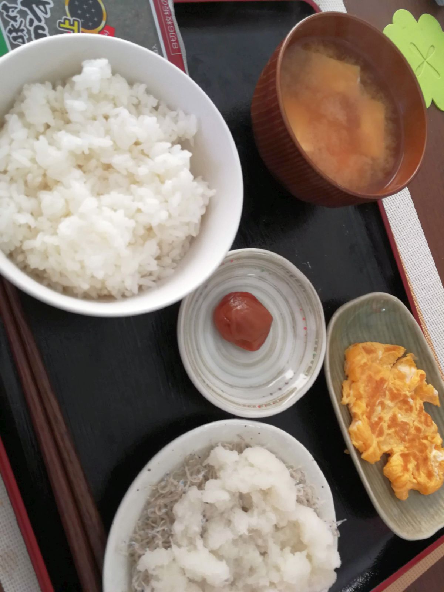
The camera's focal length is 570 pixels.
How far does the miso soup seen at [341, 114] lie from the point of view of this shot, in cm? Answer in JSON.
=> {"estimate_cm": 33.5}
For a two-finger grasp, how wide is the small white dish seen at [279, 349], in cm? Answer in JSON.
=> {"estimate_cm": 10.0}
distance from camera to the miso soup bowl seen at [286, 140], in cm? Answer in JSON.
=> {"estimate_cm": 30.4}
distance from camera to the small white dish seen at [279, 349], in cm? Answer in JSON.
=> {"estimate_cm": 34.9}
